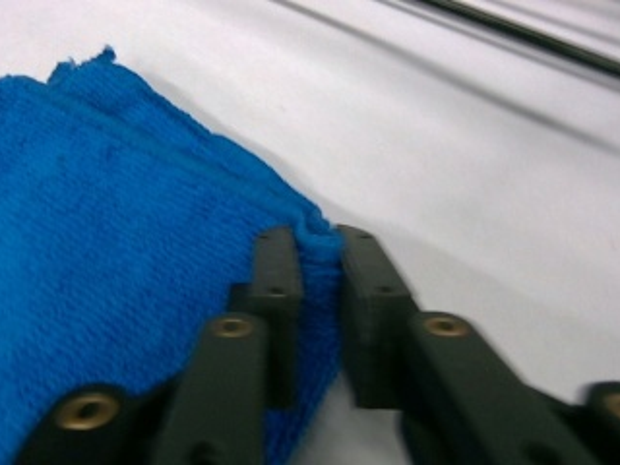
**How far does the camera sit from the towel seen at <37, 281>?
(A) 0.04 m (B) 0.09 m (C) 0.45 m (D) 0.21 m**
B

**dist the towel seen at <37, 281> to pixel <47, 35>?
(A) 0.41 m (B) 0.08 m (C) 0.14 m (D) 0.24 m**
C

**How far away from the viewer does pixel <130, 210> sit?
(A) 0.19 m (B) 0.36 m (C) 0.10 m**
C

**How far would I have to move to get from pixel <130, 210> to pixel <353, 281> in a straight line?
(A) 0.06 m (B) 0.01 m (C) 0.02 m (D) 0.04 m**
A

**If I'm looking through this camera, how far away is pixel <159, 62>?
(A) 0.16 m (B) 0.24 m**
A

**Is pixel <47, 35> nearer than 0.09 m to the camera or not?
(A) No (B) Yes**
A

